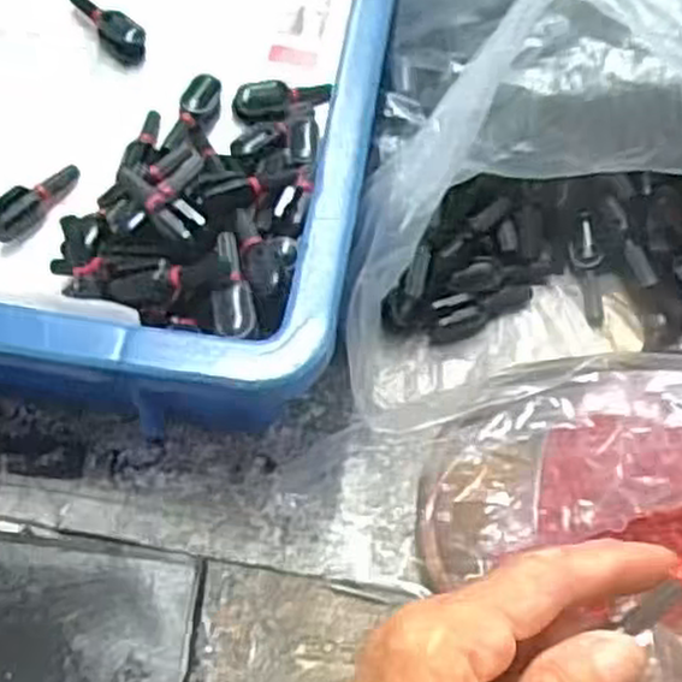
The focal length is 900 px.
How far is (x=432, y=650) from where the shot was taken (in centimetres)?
20.2

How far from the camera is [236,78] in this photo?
381 millimetres

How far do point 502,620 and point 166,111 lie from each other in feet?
0.831

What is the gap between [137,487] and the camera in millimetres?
304

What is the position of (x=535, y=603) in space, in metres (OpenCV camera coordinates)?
(0.047, 0.064, 0.217)

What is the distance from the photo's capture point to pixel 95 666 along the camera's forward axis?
266mm

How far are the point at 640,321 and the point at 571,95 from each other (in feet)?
0.302

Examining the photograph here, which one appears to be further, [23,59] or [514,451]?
[23,59]

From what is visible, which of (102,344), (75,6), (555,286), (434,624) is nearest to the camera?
(434,624)

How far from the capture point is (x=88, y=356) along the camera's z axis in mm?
245

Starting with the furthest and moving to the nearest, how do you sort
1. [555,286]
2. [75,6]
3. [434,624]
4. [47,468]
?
[75,6], [555,286], [47,468], [434,624]

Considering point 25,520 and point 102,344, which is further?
point 25,520

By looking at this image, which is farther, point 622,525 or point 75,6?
point 75,6

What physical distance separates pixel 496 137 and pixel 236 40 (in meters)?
0.147

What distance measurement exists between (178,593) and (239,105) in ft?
0.640

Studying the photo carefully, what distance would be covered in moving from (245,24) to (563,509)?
25.3 cm

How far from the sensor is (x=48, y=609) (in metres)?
0.273

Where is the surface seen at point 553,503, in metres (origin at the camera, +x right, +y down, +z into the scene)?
(0.066, 0.051, 0.280)

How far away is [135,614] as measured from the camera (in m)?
0.274

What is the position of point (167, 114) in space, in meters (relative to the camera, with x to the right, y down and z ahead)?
(-0.071, -0.092, 0.374)

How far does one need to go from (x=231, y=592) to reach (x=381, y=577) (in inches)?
1.92

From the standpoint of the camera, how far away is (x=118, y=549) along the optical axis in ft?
0.935

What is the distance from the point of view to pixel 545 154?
31.1 cm
